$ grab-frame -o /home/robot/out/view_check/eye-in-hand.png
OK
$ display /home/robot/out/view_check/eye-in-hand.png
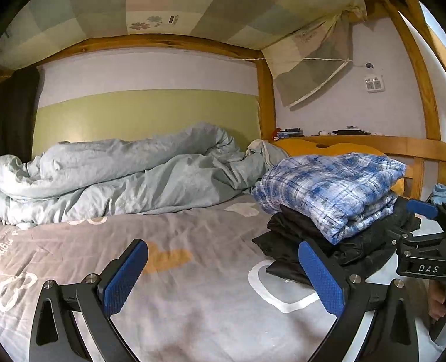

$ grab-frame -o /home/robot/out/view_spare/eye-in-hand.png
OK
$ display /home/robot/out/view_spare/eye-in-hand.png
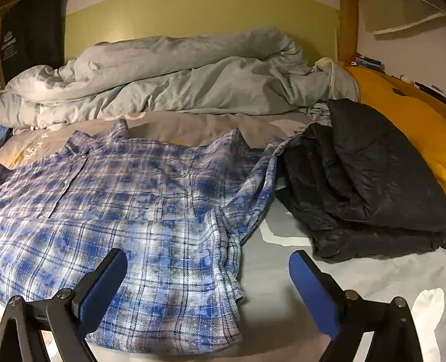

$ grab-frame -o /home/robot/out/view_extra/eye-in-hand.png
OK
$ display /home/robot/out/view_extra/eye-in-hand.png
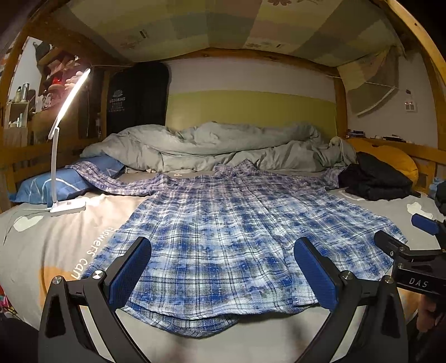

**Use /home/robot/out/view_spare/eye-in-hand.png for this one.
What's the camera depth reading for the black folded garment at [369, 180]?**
0.191m.

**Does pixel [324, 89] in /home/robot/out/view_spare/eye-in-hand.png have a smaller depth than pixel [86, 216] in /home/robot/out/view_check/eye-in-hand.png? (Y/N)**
N.

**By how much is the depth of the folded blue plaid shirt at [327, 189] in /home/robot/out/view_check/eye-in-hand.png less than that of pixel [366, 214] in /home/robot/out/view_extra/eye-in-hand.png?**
0.138m.

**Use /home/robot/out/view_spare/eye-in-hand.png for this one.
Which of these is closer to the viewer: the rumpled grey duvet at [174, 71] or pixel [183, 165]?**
Pixel [183, 165].

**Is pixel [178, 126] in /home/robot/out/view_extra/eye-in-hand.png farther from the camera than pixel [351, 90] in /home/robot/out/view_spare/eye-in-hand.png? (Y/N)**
Y.

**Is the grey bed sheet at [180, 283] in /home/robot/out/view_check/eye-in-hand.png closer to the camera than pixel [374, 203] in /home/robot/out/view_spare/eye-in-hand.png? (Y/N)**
N.

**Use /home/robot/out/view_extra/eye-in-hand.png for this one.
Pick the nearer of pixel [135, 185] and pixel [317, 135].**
Pixel [135, 185].

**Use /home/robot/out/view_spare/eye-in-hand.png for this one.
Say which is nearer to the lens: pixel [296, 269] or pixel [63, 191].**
Pixel [296, 269].

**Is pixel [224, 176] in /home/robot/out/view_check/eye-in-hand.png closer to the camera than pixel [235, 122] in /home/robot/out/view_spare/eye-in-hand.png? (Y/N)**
N.

